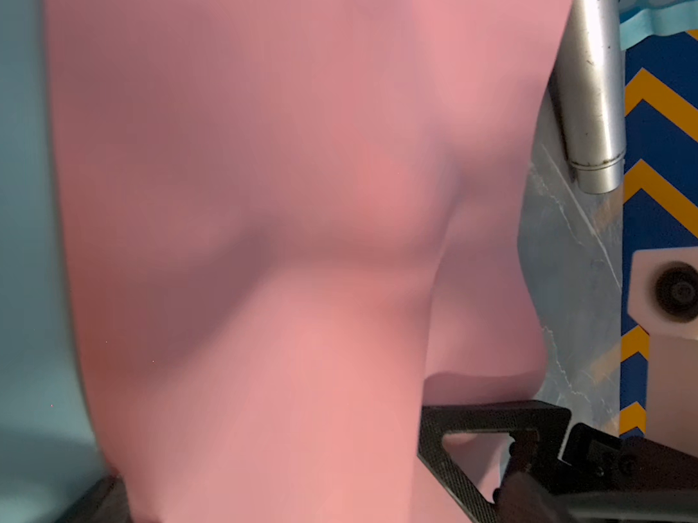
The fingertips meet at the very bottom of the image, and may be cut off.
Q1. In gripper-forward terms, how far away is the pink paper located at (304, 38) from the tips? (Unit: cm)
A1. 5.6 cm

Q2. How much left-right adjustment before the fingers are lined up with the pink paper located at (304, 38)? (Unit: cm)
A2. Left by 0.4 cm

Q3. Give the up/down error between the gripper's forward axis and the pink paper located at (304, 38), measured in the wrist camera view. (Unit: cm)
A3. Up by 8.5 cm

